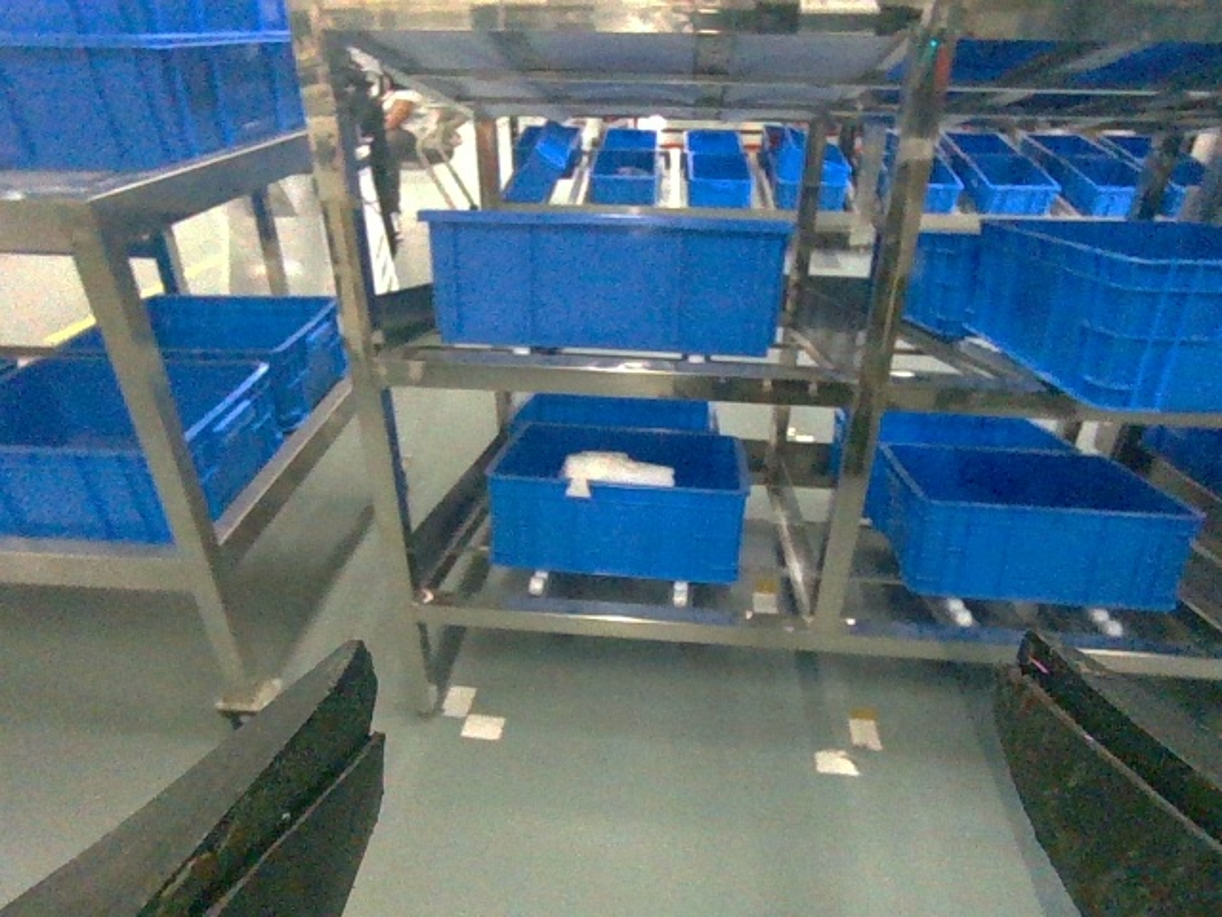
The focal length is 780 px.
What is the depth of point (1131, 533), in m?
1.189
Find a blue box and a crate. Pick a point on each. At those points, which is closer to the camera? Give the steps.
Blue box: pixel (1104, 306), depth ≈ 83.4 cm
Crate: pixel (631, 530), depth ≈ 125.2 cm
Comparison: 83.4 < 125.2
Answer: blue box
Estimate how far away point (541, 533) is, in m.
1.272
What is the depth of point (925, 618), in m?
1.417
